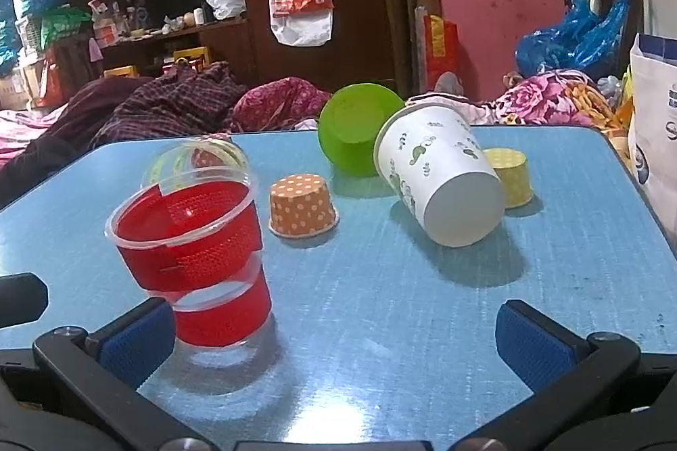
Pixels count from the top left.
How wide is the white paper cup at pixel 441,182, so I know how far to open the claw?
1: 5.5 cm
2: 8.8 cm
1

Check whether the orange polka-dot cupcake liner measures more than 7 cm from side to side.
1: Yes
2: No
2

I'm trying to figure out if the red-sleeved cup at pixel 195,267 or the green cup at pixel 357,128 is closer to the camera. Which?
1: the red-sleeved cup
2: the green cup
1

Between the orange polka-dot cupcake liner and the white paper cup at pixel 441,182, which is at greater depth?
1: the orange polka-dot cupcake liner
2: the white paper cup
1

